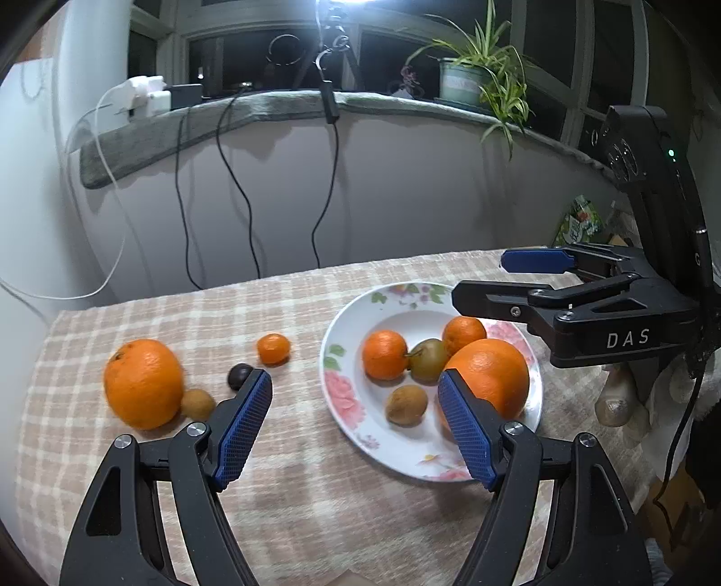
<question>farther from camera: pixel column 353, row 149 than the brown fruit seen at column 197, row 404?
1) Yes 2) No</question>
<answer>1</answer>
<question>Hey, which is nearer the camera, pixel column 408, row 149 or the small mandarin seen at column 273, row 349?
1) pixel column 408, row 149 2) the small mandarin seen at column 273, row 349</question>
<answer>2</answer>
<question>I'd like to know how much farther pixel column 122, row 253 is than pixel column 248, row 422 from where the camera is.
1) 0.279 meters 2) 0.127 meters 3) 0.188 meters 4) 0.413 meters</question>
<answer>1</answer>
<question>How far does pixel column 149, row 244 lie from the point of view of this shot?
1) 0.977 meters 2) 0.380 meters 3) 0.609 meters</question>
<answer>2</answer>
<question>Tell me the distance between the camera and pixel column 174, row 314.
1) 0.430 meters 2) 0.246 meters 3) 1.319 meters 4) 0.753 meters</question>
<answer>2</answer>
<question>For this image, determine the depth of pixel column 440, row 295.
1) 0.441 meters 2) 0.255 meters 3) 0.147 meters 4) 0.765 meters</question>
<answer>2</answer>
<question>In the actual world, the brown fruit seen at column 197, row 404 is how far from the small mandarin seen at column 273, row 349?
1) 0.044 meters 2) 0.026 meters 3) 0.075 meters</question>
<answer>3</answer>
